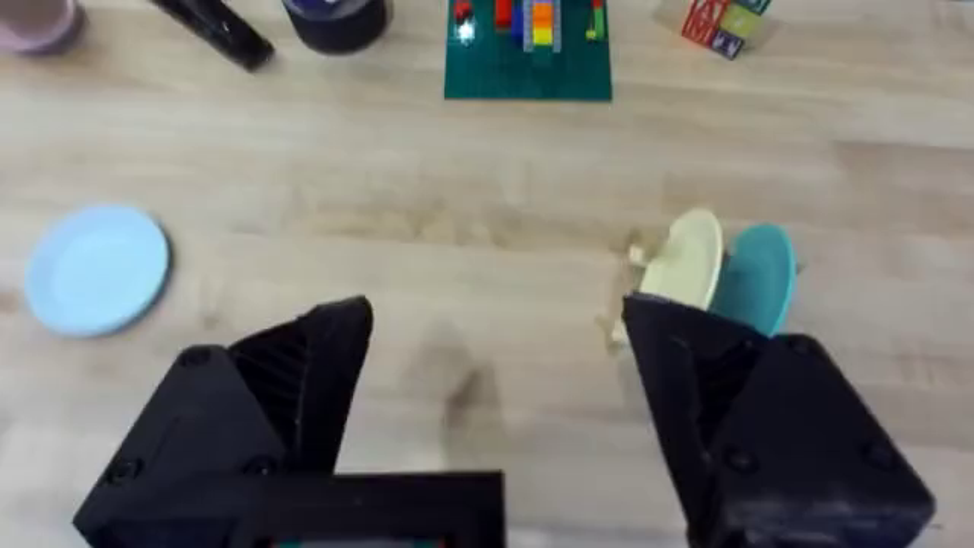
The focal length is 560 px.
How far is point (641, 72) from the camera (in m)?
0.544
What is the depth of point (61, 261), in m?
0.471
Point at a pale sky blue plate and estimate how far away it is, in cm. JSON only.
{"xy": [96, 270], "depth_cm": 46.9}
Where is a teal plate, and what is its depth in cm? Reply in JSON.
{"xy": [763, 274], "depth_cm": 39.4}
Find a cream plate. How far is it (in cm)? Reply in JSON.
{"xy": [681, 267], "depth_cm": 40.9}
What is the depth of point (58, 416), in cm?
43.6
